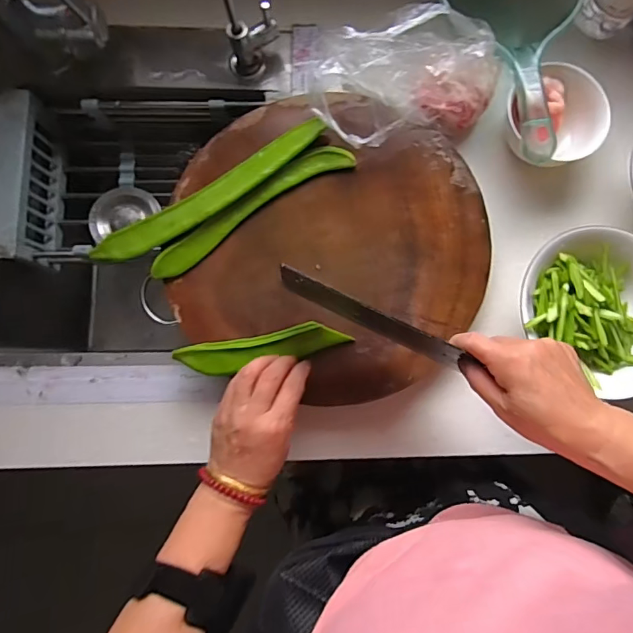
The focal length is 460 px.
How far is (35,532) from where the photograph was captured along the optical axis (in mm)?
1973

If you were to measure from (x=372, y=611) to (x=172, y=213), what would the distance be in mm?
384

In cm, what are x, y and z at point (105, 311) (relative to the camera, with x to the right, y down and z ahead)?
(-30.6, -1.0, 71.8)

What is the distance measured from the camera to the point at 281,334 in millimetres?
466

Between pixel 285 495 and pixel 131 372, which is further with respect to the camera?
pixel 285 495

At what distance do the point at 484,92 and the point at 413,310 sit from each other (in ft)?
0.84

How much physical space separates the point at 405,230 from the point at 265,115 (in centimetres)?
19.7

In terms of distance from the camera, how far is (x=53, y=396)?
0.52m

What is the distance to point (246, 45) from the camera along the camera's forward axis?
1.665 ft

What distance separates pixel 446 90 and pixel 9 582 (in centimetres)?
220.6

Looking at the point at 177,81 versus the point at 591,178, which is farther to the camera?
the point at 177,81

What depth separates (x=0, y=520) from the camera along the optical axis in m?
1.87

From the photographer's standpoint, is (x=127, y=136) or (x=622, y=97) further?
(x=127, y=136)

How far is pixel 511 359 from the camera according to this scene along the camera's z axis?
1.083 ft

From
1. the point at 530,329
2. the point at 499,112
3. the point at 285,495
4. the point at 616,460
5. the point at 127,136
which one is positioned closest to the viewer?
the point at 616,460

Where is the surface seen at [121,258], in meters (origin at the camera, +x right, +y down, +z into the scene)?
(-0.193, -0.060, 0.485)

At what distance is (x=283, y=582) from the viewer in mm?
390

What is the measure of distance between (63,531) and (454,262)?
2.17 metres

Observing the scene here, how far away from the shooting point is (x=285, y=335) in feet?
1.53

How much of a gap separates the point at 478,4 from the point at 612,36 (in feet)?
0.56

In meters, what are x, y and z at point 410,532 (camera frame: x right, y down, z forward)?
(0.081, 0.180, 0.392)

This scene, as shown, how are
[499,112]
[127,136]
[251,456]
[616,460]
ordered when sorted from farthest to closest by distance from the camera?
1. [127,136]
2. [499,112]
3. [251,456]
4. [616,460]

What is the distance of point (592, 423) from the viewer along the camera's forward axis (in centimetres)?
30.7
